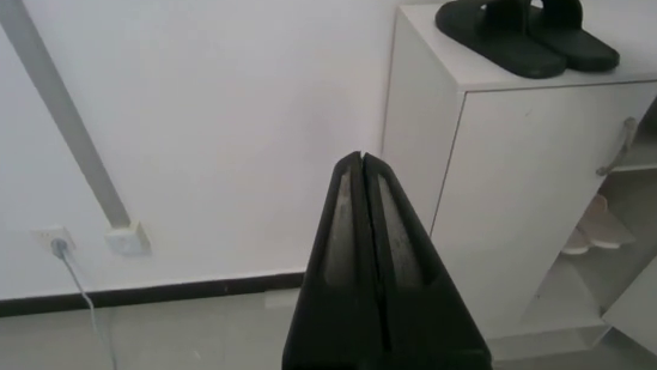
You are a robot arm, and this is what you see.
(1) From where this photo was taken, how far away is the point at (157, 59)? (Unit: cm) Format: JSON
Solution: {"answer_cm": 56.5}
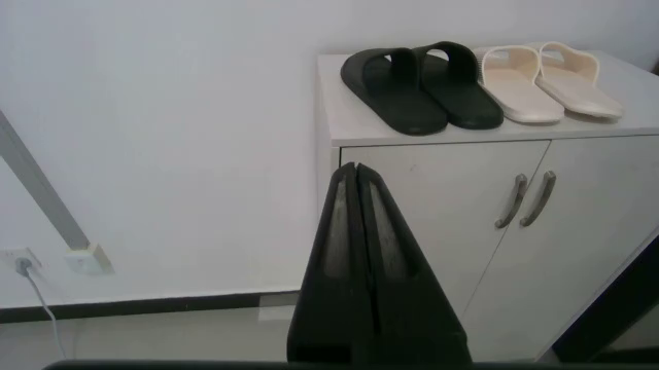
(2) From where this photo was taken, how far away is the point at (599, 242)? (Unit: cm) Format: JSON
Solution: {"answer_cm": 45.9}
